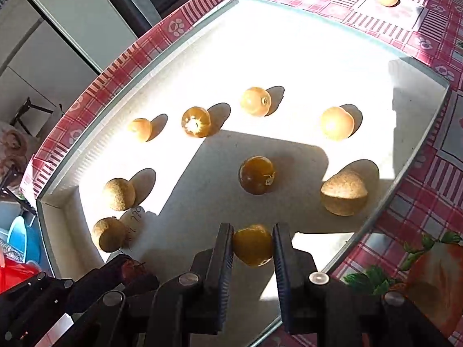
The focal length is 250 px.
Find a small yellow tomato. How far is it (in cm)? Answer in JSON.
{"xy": [254, 244], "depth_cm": 11.1}
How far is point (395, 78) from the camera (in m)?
0.148
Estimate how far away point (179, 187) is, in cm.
17.2
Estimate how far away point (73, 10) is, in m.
0.756
